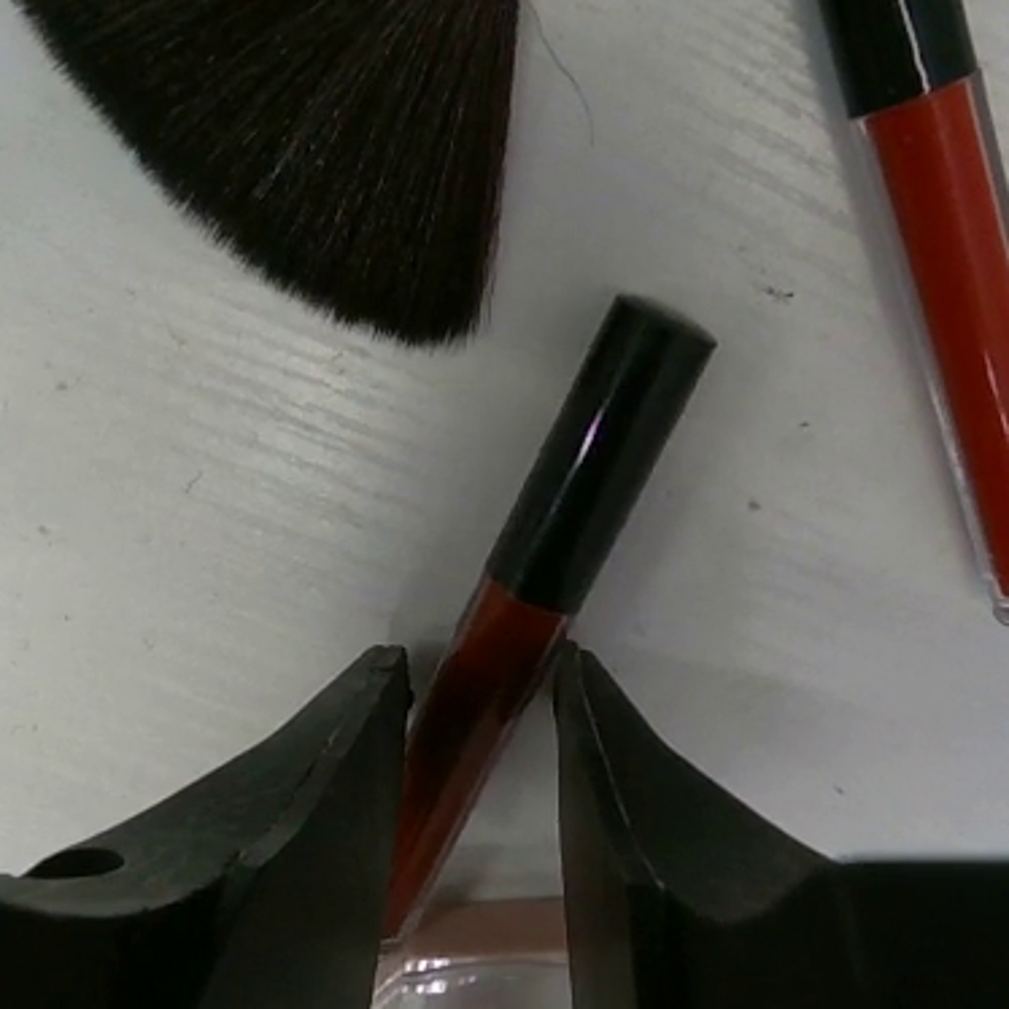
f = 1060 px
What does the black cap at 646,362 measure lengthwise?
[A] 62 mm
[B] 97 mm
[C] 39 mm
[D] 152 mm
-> C
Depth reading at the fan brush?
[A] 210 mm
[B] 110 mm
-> B
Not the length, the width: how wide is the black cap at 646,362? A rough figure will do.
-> 13 mm
